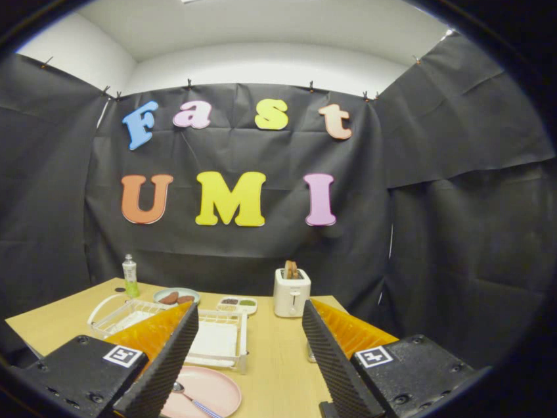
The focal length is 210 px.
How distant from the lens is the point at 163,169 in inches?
39.32

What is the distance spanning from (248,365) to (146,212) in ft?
3.13

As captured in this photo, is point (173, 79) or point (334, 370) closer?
point (334, 370)

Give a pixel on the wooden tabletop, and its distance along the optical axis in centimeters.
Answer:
(280, 374), 32.9 centimeters

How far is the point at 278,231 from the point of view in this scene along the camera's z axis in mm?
1037

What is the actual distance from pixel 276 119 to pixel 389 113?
0.71 metres

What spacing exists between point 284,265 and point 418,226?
707mm

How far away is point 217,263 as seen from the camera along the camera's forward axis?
98.1 centimetres

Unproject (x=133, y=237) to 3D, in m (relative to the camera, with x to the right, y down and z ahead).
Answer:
(-0.762, 0.165, 0.922)

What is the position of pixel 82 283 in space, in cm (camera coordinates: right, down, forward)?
(-109.3, 46.9, 72.0)

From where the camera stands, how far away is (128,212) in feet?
3.06

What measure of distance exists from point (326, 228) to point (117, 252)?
3.727 feet

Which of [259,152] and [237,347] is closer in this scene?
[237,347]

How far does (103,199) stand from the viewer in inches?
35.04

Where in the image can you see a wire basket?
(116, 313)

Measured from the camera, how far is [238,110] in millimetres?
1107

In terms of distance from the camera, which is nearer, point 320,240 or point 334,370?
point 334,370

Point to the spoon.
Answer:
[195,400]

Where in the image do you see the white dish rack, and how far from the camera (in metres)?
(220,341), 0.460 metres

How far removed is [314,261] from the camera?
1.04 metres

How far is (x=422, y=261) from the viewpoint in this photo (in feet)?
2.53
